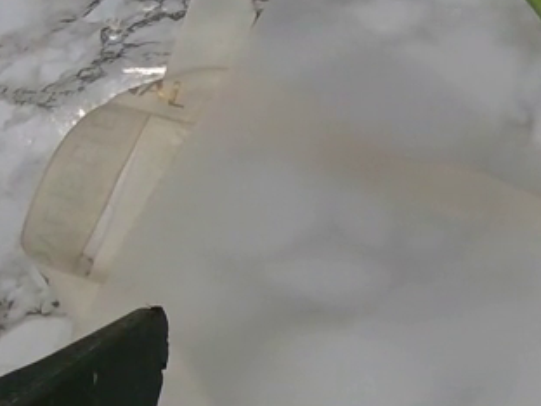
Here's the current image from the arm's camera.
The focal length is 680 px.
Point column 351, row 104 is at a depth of 27.7 centimeters.
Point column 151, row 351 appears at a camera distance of 14.6 centimeters.
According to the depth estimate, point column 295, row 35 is 27.3 centimeters from the camera.
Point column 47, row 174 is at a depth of 28.0 centimeters.
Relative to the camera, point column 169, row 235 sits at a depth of 28.8 centimeters.
